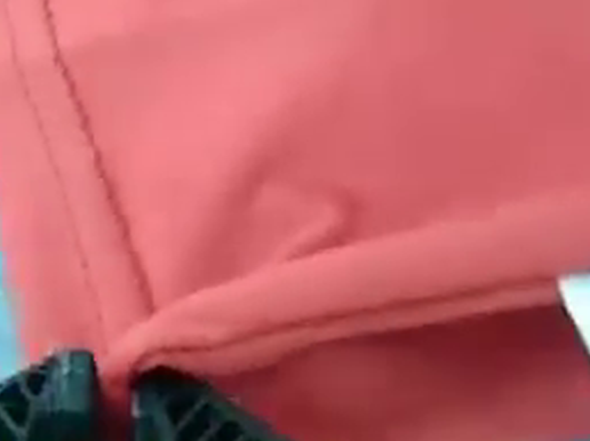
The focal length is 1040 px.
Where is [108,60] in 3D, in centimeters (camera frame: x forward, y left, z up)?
(14.5, 2.6, 2.3)

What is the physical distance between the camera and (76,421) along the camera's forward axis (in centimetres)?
11.5

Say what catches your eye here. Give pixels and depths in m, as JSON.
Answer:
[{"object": "red shirt", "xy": [394, 10], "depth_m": 0.135}]

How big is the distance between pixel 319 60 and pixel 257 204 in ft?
0.067

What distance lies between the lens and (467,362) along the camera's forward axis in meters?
0.136

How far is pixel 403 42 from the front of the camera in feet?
0.443

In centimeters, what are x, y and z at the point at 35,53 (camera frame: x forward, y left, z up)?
(14.8, 3.8, 2.4)

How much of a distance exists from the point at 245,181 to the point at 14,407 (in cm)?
4.4

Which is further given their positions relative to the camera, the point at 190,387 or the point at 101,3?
the point at 101,3

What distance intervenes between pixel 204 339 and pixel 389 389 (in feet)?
0.085

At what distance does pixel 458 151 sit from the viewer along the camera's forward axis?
134 millimetres

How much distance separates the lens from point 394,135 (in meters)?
0.135

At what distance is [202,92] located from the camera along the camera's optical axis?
0.463ft

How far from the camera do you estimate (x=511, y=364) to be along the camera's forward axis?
13.5cm

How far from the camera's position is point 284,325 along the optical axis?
0.417 feet
